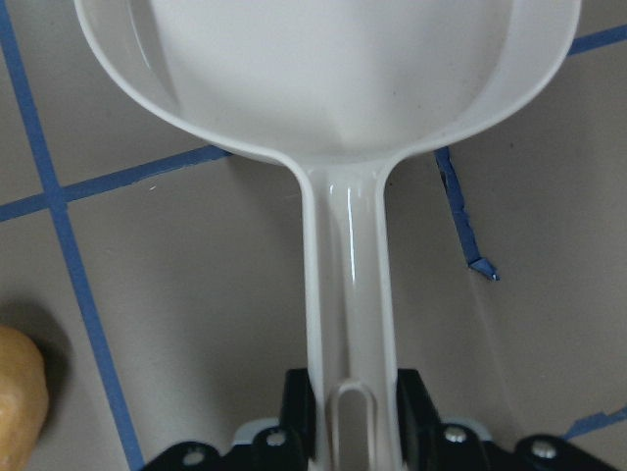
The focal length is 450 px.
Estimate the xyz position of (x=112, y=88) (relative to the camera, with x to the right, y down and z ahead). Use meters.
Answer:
(-0.130, -0.094, 0.289)

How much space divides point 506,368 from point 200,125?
241 mm

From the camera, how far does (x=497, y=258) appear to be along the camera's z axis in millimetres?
297

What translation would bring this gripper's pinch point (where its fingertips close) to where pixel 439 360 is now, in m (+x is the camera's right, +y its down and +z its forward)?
(0.067, 0.022, 0.134)

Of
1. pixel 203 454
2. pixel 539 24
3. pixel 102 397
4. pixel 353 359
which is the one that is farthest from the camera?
pixel 102 397

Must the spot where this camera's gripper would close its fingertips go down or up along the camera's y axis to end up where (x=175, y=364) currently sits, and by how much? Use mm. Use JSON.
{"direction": "down", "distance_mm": 23}

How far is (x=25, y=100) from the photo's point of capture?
287 mm

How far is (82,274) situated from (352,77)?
8.04 inches

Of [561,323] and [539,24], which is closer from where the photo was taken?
[539,24]

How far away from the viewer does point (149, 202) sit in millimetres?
289

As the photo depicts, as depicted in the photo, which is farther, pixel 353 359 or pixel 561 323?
pixel 561 323

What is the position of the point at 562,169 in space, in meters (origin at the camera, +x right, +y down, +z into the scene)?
(0.163, -0.045, 0.299)

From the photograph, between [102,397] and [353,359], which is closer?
[353,359]

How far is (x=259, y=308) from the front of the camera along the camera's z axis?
0.954ft

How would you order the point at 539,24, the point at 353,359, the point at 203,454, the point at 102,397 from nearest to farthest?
1. the point at 203,454
2. the point at 353,359
3. the point at 539,24
4. the point at 102,397

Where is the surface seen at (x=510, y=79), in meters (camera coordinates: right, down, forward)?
(0.089, -0.072, 0.207)

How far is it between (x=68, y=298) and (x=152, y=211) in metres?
0.076

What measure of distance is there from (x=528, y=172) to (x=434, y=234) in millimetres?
75

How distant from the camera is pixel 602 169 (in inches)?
11.83

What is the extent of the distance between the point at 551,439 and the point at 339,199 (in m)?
0.093

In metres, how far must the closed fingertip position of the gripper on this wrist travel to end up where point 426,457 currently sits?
0.047

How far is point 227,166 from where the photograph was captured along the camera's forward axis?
291 mm

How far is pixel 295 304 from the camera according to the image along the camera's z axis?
291mm

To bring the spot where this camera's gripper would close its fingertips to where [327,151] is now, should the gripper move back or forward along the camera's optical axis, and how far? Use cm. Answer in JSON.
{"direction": "forward", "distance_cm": 6.3}

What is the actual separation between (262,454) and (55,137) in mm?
262

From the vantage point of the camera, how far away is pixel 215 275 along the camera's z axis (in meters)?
0.290

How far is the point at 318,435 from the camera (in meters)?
0.137
